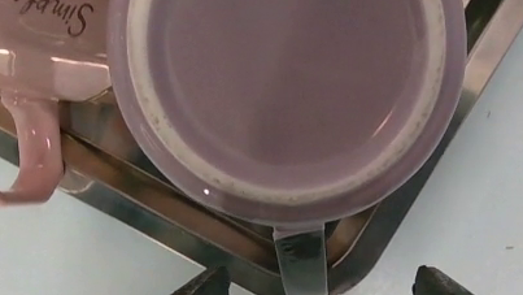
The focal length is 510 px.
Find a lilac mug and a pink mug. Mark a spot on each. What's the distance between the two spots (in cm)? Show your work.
Lilac mug: pixel (288, 38), depth ≈ 11.4 cm
Pink mug: pixel (5, 5), depth ≈ 11.0 cm
Gap in the image plane ≈ 6.2 cm
Depth gap = 11.4 − 11.0 = 0.4 cm
Distance = √(gap in the image plane² + depth gap²) = √(6.2² + 0.4²) = 6.2 cm
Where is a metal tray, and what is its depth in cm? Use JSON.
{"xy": [109, 174], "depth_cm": 19.5}
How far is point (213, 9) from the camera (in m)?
0.112
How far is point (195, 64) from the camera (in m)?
0.113
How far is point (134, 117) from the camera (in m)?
0.113
